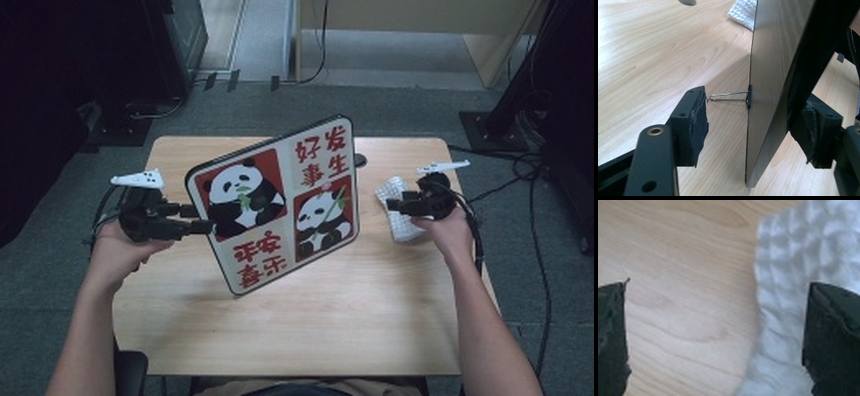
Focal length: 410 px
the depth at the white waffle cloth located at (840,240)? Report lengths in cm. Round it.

14 cm

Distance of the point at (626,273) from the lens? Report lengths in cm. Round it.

21 cm

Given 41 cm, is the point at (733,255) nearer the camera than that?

Yes

